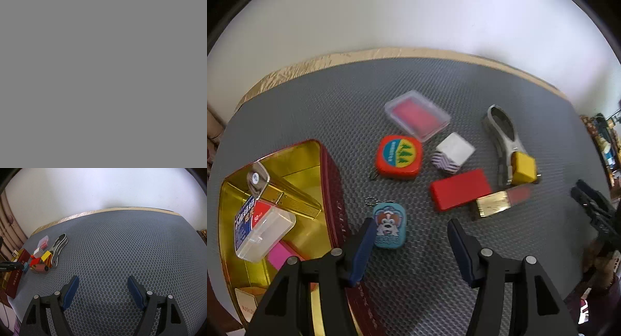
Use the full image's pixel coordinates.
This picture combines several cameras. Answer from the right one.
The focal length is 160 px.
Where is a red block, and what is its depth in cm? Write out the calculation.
Location: (459, 193)
Opposite edges: (455, 174), (465, 203)
Apparent span = sqrt((465 - 455)**2 + (203 - 174)**2) = 31 px
Actual span ~ 3.0 cm
Depth = focal length * actual span / apparent span = 160 * 3.0 / 31 = 15.5 cm
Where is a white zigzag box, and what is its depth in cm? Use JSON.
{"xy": [454, 152], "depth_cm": 15.1}
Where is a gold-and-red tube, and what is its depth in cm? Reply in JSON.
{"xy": [502, 200], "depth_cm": 14.5}
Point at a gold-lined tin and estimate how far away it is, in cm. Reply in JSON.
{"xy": [310, 165], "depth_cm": 15.3}
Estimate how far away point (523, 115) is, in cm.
23.6
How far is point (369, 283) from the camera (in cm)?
12.5
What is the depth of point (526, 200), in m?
0.171
